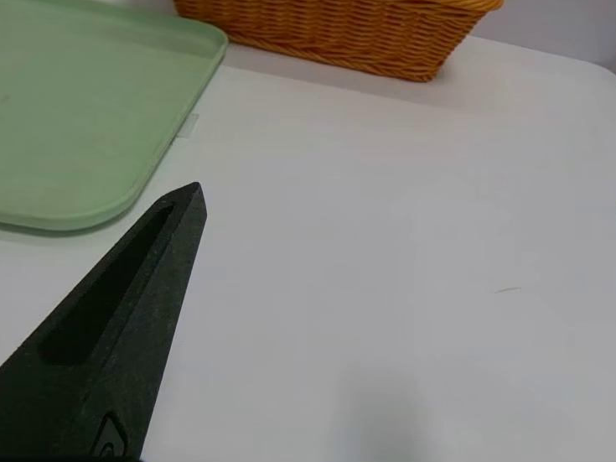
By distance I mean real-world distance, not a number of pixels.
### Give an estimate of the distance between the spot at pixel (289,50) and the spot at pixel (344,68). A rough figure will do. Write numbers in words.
Five centimetres

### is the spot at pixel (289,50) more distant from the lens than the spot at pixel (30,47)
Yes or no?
Yes

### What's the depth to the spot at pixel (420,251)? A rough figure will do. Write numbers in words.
Twenty-nine centimetres

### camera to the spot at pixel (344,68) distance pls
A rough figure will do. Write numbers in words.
Forty-six centimetres

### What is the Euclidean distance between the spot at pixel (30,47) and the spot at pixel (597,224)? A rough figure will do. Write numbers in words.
Forty-one centimetres

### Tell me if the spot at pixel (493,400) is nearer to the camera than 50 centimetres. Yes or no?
Yes

